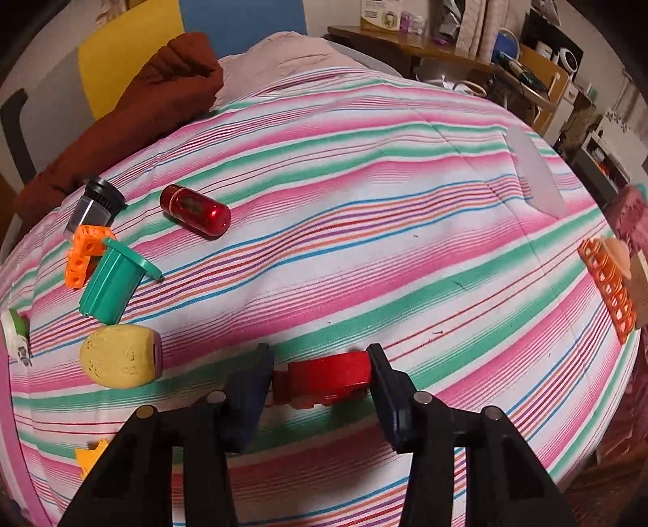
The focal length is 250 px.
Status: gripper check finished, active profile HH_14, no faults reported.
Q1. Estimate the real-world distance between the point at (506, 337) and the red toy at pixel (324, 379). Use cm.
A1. 14.3

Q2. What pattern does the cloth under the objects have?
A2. Multicoloured stripes

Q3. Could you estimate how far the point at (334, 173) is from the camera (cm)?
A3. 21.4

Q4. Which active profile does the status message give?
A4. HH_14

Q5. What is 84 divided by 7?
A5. 84 divided by 7 is 12.

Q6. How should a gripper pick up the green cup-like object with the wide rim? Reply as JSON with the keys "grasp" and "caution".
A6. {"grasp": "close the jaws around the sides of the body, below the rim", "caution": "use a gentle grip and avoid bumping the items next to it"}

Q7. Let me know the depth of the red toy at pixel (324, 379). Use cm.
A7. 10.6

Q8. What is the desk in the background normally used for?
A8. It is normally used as a surface for working and for keeping things on.

